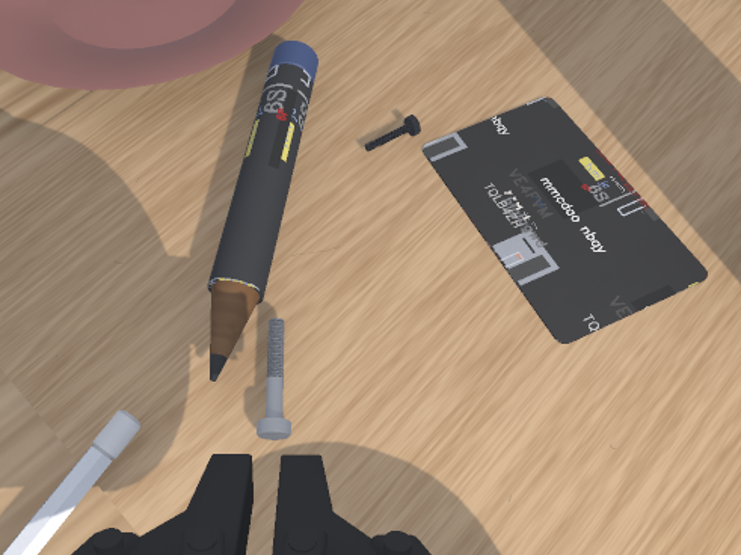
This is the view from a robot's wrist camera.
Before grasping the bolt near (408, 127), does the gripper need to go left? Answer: no
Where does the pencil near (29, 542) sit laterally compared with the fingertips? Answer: left: 64 millimeters
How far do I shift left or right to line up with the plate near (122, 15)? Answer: left: 72 millimeters
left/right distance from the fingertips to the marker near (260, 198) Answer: left: 8 millimeters
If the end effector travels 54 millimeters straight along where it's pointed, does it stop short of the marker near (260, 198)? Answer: yes
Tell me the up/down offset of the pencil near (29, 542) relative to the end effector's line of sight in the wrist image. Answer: down: 36 millimeters
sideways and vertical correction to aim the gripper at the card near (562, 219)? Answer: right: 90 millimeters, up: 31 millimeters
